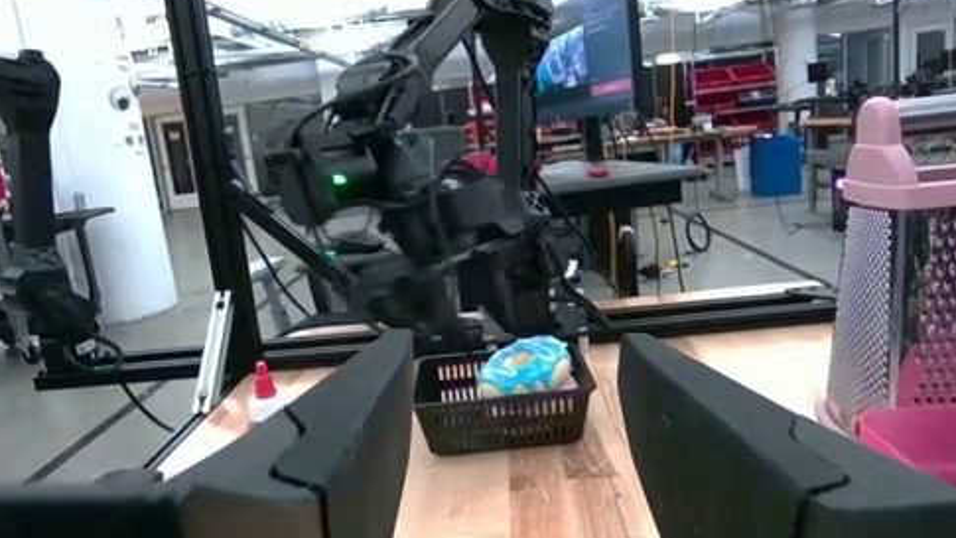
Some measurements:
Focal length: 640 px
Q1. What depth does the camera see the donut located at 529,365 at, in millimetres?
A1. 545 mm

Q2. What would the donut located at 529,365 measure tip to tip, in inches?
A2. 3.2 in

